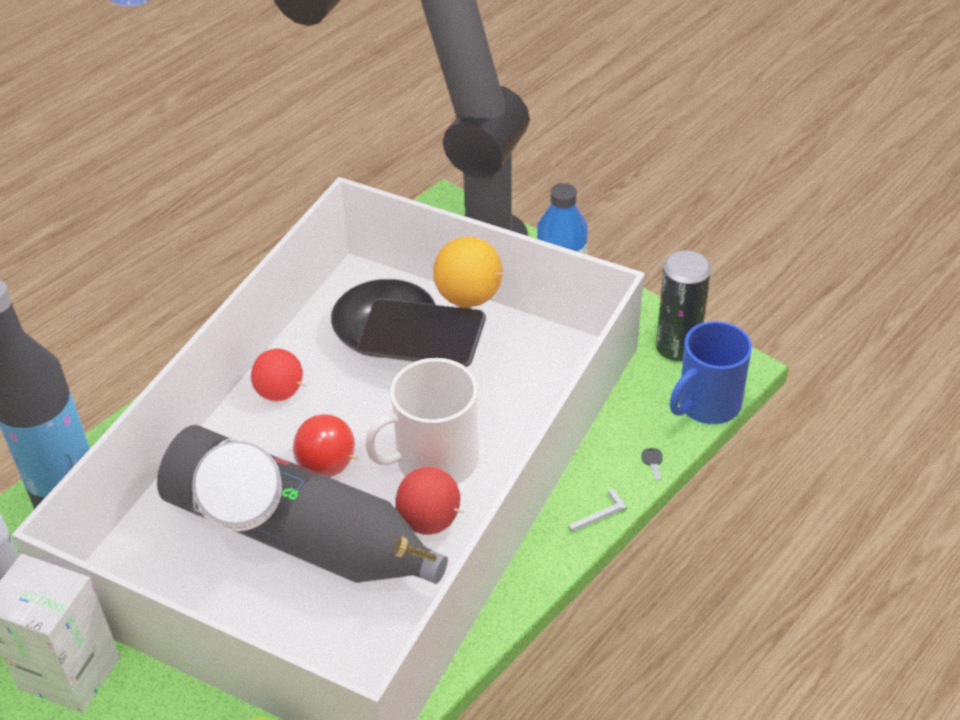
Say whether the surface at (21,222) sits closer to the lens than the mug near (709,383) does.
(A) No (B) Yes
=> A
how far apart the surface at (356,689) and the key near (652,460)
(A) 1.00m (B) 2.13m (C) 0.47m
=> C
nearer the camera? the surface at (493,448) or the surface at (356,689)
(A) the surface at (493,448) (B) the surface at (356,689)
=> B
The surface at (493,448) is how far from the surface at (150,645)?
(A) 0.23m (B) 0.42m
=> B
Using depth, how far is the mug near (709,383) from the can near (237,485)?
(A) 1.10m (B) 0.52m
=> B
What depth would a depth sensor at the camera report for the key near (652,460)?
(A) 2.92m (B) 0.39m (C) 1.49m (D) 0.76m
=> C
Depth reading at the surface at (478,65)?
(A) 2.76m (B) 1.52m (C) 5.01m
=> B
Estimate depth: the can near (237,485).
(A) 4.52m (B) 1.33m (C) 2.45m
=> B
